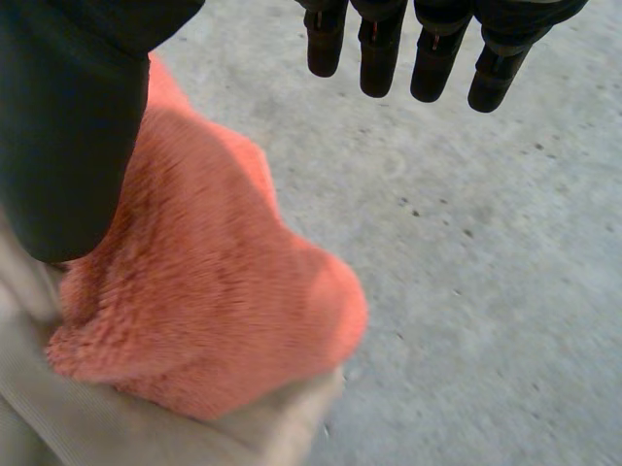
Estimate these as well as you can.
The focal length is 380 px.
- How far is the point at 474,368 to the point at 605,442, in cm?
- 19.0 cm or so.
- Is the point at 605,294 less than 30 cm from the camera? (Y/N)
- N
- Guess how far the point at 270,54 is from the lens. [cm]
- Around 53.4 cm.
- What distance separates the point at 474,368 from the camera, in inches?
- The depth is 20.4 in.
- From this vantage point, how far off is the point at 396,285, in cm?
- Depth: 52.7 cm.
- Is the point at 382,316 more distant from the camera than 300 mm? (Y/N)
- Y
